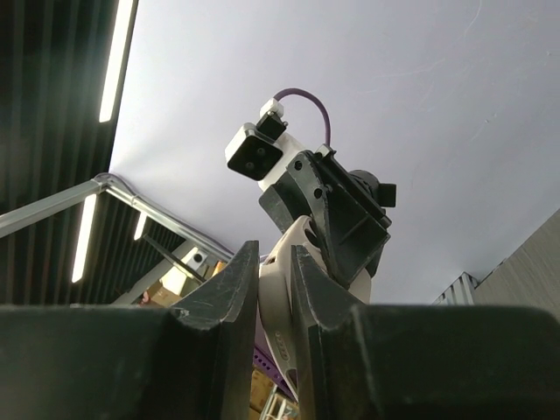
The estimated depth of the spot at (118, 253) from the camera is 159 in.
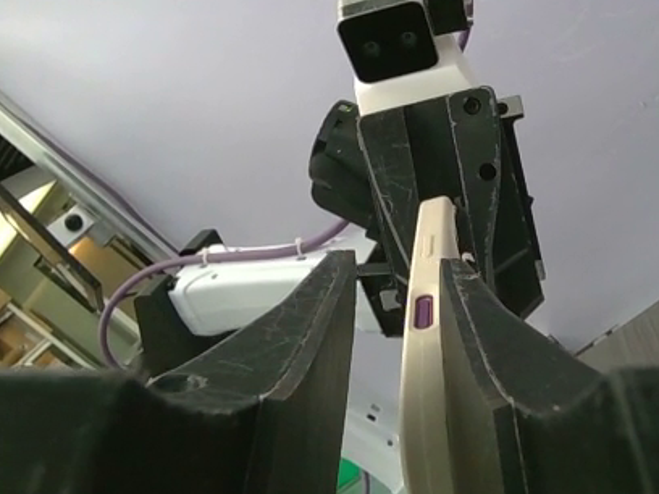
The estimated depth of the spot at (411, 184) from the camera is 11 in.
